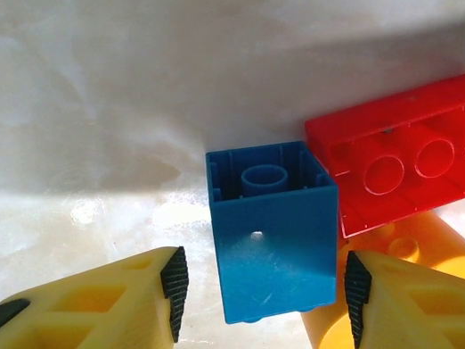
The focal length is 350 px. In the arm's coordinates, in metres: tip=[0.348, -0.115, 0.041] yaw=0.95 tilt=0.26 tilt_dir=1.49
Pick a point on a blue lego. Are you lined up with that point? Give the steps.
Blue lego: at (273, 197)
Going straight down, the gripper lands at: (267, 265)
Error right in the picture: about 0.001 m
Error up in the picture: about 0.023 m
Picture right, in the arm's axes = (cos(yaw), sin(yaw)) = (cos(0.95), sin(0.95)) = (0.582, 0.813)
Picture up, in the arm's axes = (-sin(yaw), cos(yaw)) = (-0.813, 0.582)
Move = error right * picture right + error up * picture up = 0.001 * (0.582, 0.813) + 0.023 * (-0.813, 0.582) = (-0.018, 0.014) m
Goal = tip + move = (0.348, -0.115) + (-0.018, 0.014) = (0.330, -0.101) m
Distance to move = sqrt((-0.018)^2 + 0.014^2) = 0.023 m
Lined up (within 0.02 m)? 0.023 >= 0.02, so no
